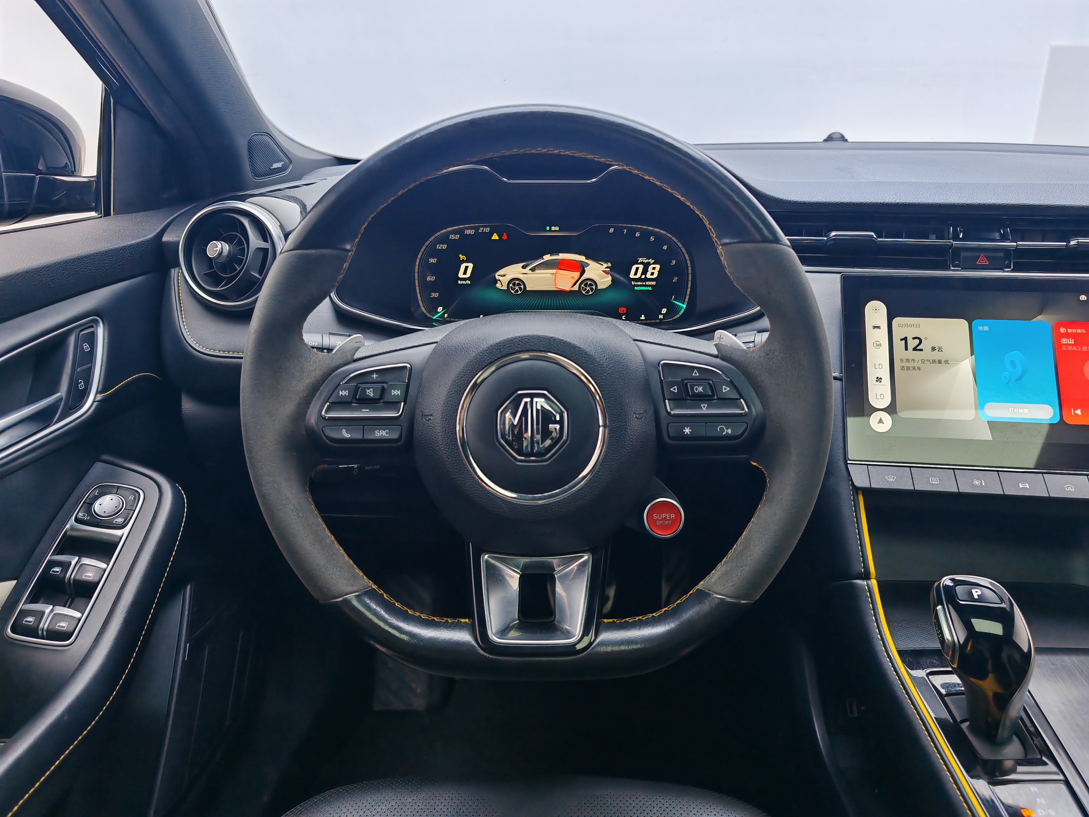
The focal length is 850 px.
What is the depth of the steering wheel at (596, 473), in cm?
54.8
